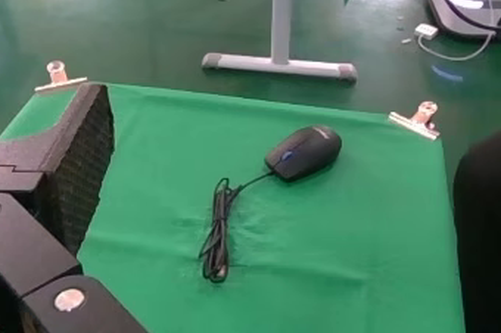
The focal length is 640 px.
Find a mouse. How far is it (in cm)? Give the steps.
Position in the image: (305, 153)
Endpoints: (272, 168), (338, 135)
Span in pixels = √((338 − 272)² + (168 − 135)²) = 74 px
True span ≈ 10.3 cm
Distance from the camera = focal length × true span ÷ span in pixels = 640 × 10.3 ÷ 74 = 89.1 cm
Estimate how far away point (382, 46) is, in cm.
245.8
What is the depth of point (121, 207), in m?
0.79
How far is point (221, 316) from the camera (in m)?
0.67
